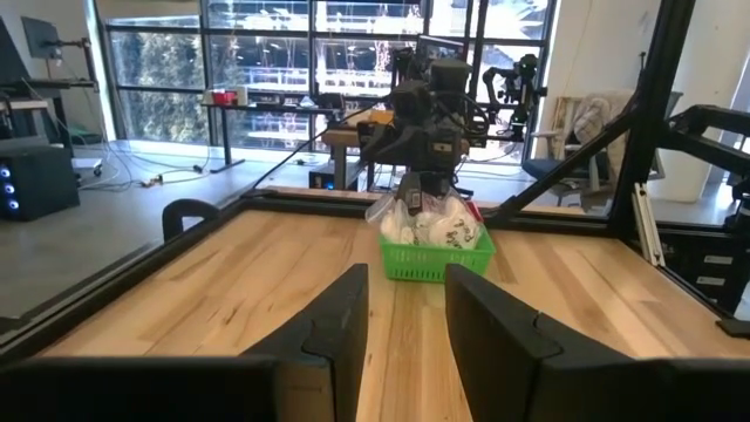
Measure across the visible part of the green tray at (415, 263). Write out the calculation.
True span ≈ 14.3 cm
Edges: (384, 261), (494, 251)
Span in the image = √((494 − 384)² + (261 − 251)²) = 110 px
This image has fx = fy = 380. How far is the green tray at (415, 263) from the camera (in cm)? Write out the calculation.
Distance = focal length × true span ÷ span in the image = 380 × 14.3 ÷ 110 = 49.4 cm
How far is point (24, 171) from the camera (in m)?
2.819
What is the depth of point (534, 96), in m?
2.185
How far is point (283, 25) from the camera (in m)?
4.255
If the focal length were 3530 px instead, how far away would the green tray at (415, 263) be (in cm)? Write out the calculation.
Distance = focal length × true span ÷ span in the image = 3530 × 14.3 ÷ 110 = 458.9 cm
